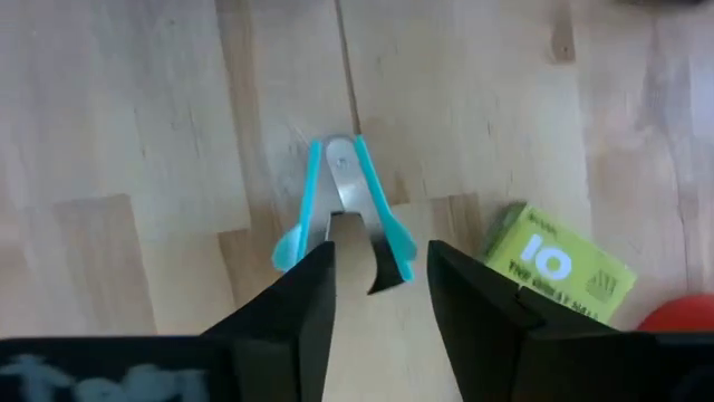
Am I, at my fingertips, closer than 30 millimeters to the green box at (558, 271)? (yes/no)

No

